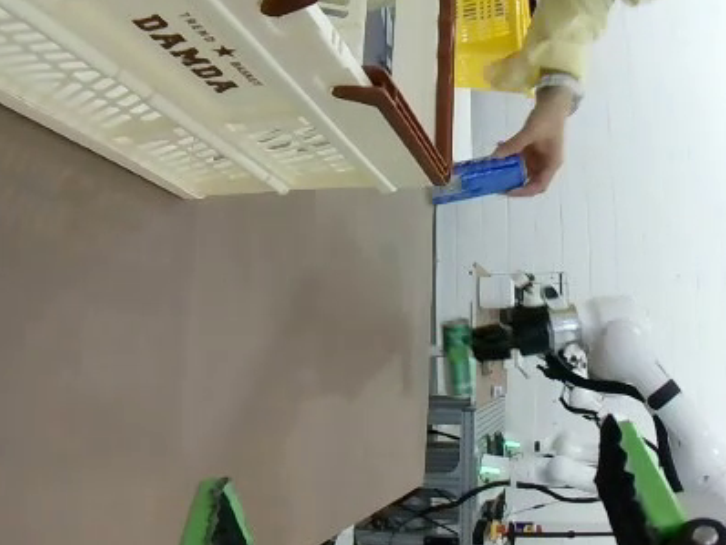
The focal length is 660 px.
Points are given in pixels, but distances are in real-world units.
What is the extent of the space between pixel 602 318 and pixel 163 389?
31.90 inches

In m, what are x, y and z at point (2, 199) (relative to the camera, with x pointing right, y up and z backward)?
(-0.196, 0.040, -0.322)

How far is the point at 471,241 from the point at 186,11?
445.4cm

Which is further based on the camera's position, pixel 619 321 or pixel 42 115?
pixel 619 321

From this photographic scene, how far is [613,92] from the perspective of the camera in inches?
167.74

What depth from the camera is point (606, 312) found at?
1.063m

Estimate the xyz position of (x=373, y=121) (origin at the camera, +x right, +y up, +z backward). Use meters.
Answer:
(0.005, 0.077, -0.332)

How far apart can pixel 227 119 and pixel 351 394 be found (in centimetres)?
54.8

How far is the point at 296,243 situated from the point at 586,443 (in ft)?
9.461

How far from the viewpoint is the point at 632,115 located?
4192 millimetres

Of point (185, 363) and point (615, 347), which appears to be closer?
point (185, 363)

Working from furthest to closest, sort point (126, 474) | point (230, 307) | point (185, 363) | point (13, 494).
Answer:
point (230, 307) → point (185, 363) → point (126, 474) → point (13, 494)

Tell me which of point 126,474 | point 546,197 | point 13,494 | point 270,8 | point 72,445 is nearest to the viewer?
point 270,8

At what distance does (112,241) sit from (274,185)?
0.115m

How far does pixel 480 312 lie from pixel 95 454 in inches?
94.01

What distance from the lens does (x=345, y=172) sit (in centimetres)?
41.3

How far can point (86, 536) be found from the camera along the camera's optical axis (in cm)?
37.3

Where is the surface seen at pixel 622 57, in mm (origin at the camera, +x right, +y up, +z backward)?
(1828, 1520, -4247)

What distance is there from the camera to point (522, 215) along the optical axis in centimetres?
447.7

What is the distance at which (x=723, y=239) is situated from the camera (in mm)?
3856

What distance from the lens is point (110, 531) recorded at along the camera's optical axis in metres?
0.395

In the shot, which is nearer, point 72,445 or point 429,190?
point 72,445

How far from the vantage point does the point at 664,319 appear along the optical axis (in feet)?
13.061
